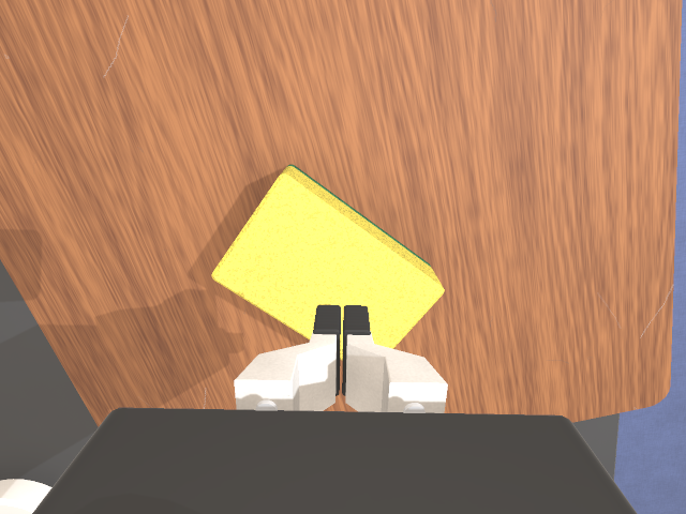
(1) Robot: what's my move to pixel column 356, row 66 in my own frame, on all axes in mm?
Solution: 7 mm to the right, 96 mm up, 128 mm forward.
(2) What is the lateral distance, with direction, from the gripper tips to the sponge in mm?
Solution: 10 mm to the left.
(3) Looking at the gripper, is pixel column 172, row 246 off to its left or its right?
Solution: Left.
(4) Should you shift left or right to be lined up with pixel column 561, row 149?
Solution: Right.
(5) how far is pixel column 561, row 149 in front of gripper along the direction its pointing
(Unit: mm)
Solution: 131 mm.
